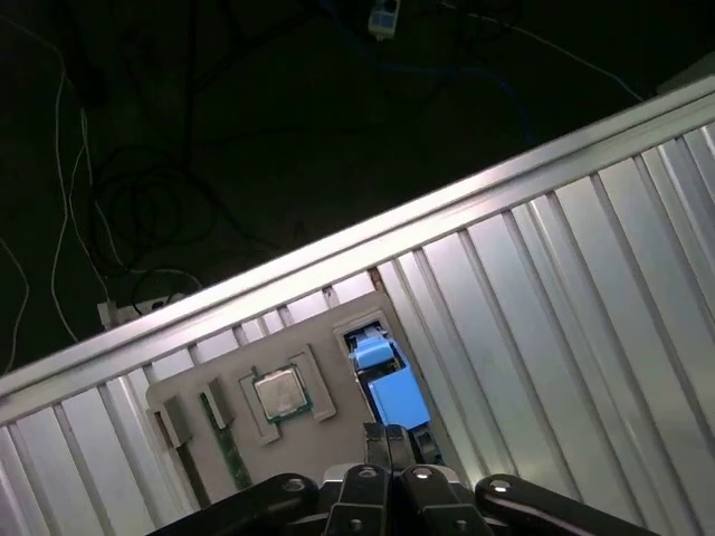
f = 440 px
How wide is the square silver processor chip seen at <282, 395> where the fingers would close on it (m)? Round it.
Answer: 0.03 m, roughly.
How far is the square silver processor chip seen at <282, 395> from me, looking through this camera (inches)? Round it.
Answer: 13 in or so.
